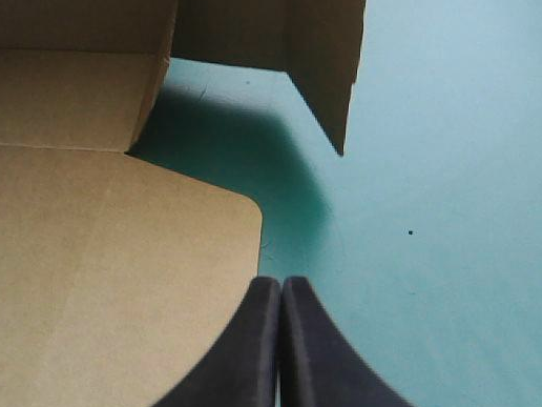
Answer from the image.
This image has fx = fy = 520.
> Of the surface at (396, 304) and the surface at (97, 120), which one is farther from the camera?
surface at (97, 120)
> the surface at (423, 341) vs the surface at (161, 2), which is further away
surface at (161, 2)
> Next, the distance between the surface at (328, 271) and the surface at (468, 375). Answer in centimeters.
9.0
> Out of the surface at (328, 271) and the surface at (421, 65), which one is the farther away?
surface at (421, 65)
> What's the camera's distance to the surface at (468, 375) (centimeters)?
27.4
